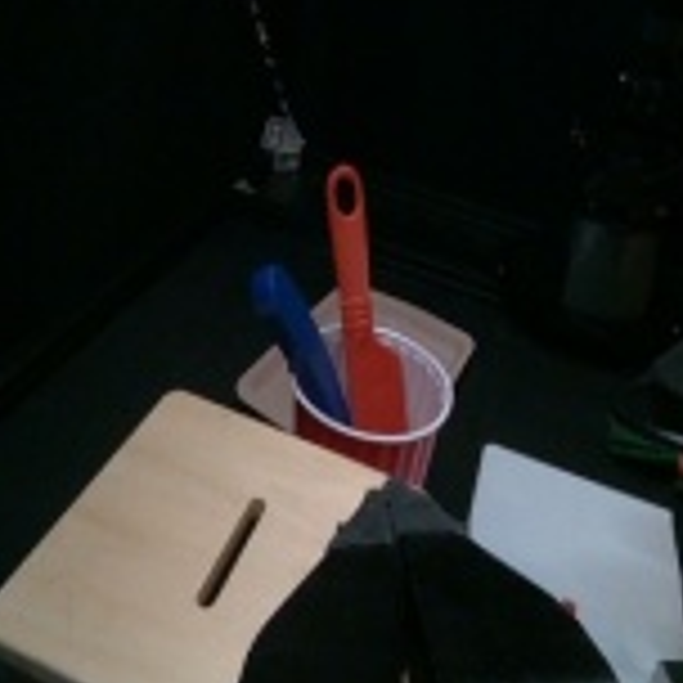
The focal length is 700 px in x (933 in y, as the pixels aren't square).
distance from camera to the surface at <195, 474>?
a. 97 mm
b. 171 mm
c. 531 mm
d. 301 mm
d
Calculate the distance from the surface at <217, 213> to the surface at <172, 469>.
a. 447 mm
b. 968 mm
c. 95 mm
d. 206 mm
a
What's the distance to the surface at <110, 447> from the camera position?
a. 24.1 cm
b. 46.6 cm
b
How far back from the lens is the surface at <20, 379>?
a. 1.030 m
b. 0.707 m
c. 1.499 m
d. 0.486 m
d
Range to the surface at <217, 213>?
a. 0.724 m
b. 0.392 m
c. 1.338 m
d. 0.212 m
a
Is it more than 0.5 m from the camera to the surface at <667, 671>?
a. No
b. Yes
a
